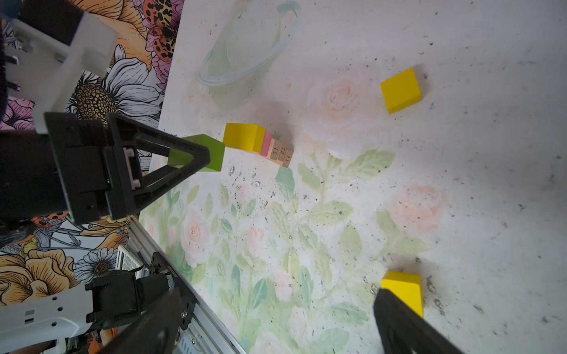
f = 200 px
Seen from the camera, the pink slab at 266,144 lies at a depth of 25.3 cm.
Of the spot at pixel 56,195 and the spot at pixel 507,140, the one in front from the camera's view is the spot at pixel 56,195.
The distance from the camera to the spot at pixel 286,225 is 28.6 cm.
Of the spot at pixel 300,248 and the spot at pixel 163,225, the one in front from the camera's view is the spot at pixel 300,248.
The spot at pixel 105,133 has a depth from the camera of 13.9 cm.
The pink slab at 266,144 and the spot at pixel 286,225 sit about 11.0 cm from each other.
The distance from the camera to the spot at pixel 348,68 is 25.1 cm.
The distance from the spot at pixel 300,248 to the spot at pixel 163,225 is 40.5 cm.
